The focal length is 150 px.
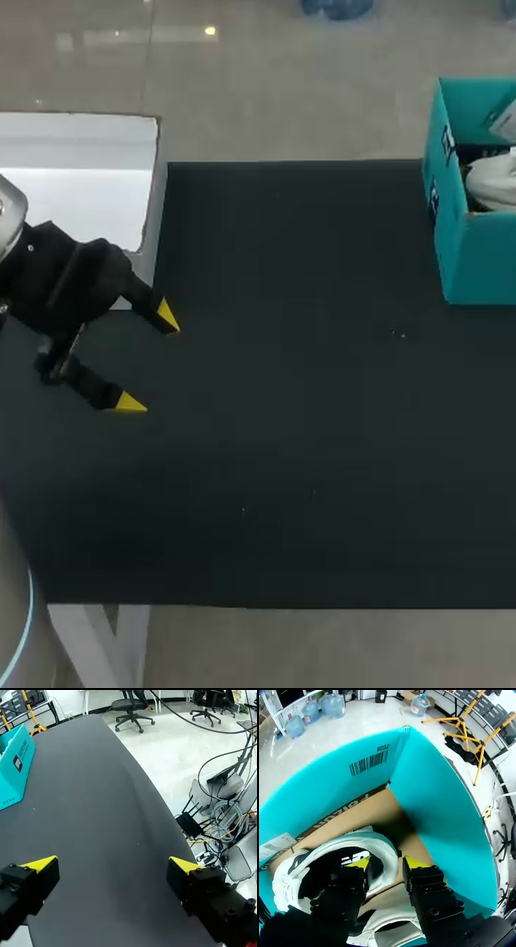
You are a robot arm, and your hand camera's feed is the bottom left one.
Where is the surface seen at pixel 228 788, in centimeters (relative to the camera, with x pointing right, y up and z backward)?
(73.3, 19.7, -90.2)

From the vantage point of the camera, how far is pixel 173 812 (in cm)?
110.5

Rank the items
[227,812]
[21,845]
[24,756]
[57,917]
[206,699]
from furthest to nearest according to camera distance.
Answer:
[206,699], [227,812], [24,756], [21,845], [57,917]

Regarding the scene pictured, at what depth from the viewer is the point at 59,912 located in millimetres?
240

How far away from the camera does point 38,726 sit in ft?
5.892

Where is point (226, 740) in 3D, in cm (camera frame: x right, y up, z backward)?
(164.7, 119.1, -180.8)

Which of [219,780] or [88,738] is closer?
[88,738]

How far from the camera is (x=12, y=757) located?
37.1 cm

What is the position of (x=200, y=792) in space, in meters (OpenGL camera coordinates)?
(0.492, 0.163, -0.928)

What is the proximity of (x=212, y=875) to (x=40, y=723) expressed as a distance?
3.588m

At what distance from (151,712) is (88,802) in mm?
2964

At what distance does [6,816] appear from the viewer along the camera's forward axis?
383mm

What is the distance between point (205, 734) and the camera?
75.11 inches

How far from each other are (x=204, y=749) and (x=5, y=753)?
2109 millimetres

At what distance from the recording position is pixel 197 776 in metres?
1.443

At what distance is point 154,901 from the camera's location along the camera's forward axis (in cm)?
25.1

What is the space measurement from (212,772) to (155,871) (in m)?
1.608

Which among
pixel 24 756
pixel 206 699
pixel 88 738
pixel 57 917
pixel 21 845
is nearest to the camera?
pixel 57 917

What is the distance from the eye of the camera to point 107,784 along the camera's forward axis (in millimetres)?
411

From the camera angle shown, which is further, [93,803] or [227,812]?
[227,812]

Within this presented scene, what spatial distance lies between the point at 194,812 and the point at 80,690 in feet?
8.099

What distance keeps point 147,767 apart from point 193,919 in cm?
153.8

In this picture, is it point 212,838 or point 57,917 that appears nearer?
point 57,917
